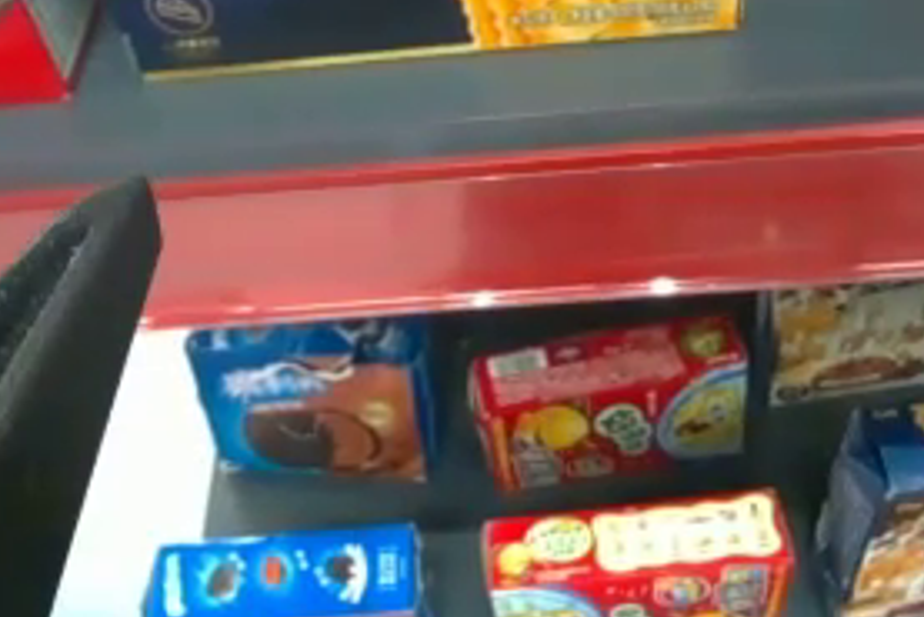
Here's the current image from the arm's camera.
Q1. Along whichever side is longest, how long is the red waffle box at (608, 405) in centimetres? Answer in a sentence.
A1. The object referred to as the red waffle box at (608, 405) is roughly 14.0 centimetres long.

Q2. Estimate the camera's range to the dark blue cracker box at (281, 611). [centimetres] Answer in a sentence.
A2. Relative to the camera, the dark blue cracker box at (281, 611) sits at a depth of 51.6 centimetres.

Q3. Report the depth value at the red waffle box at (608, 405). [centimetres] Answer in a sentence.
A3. From the viewpoint of this photo, the red waffle box at (608, 405) is 57.2 centimetres away.

